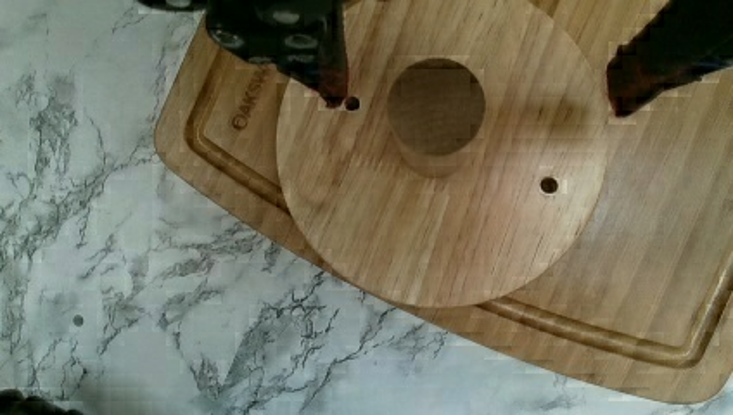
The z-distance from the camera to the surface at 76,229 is 12 in.
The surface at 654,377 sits 9 in from the camera.
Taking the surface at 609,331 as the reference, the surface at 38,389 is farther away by 2 in.
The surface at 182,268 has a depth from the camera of 11 in.
